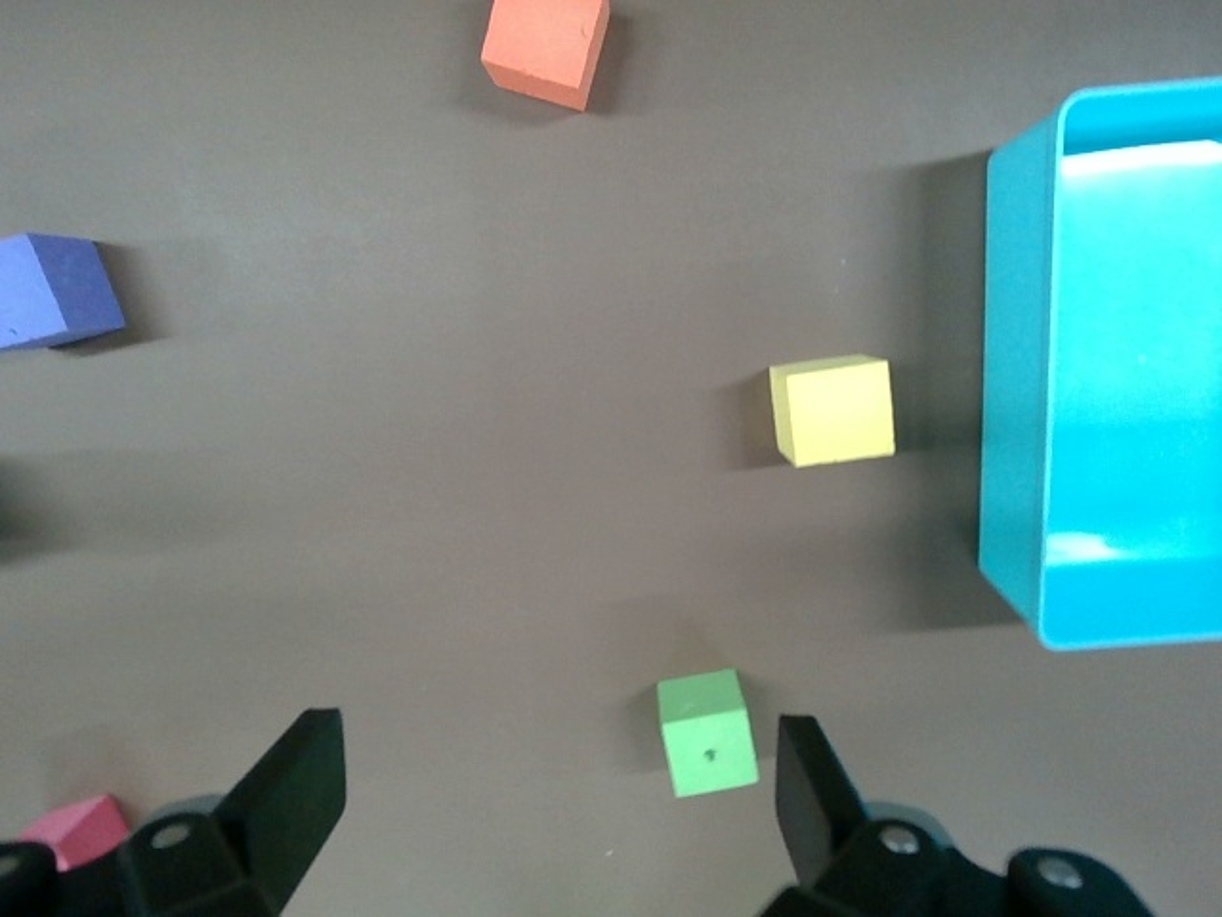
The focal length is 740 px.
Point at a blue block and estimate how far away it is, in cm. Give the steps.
Location: (58, 297)
Endpoints: (63, 237), (63, 342)
Size in the image = 342 - 237 = 105 px
True size ≈ 6.8 cm
Distance = focal length * true size / size in the image = 740 * 6.8 / 105 = 47.9 cm
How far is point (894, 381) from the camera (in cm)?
51.7
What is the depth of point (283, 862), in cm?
12.2
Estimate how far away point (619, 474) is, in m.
0.535
